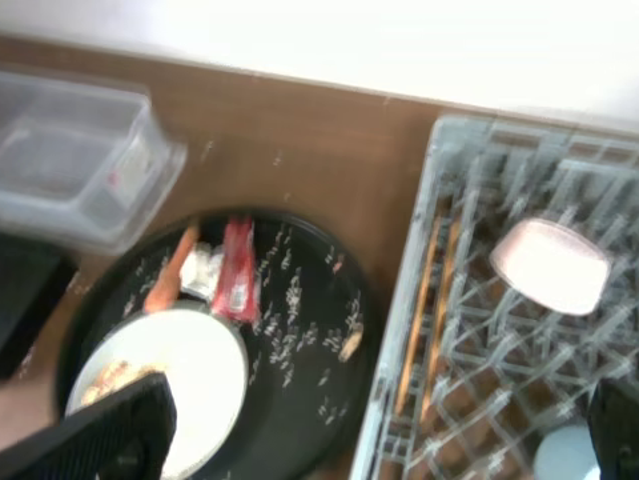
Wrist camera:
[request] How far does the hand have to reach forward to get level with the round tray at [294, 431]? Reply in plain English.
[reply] The remaining forward travel before the fingers are even with the round tray at [294, 431] is 10.0 inches.
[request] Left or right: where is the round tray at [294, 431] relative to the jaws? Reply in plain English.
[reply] To line up with the round tray at [294, 431], the gripper must shift left.
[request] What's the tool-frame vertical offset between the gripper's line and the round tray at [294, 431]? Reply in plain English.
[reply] To line the gripper up with the round tray at [294, 431] in its own frame, it must move 11.7 inches down.
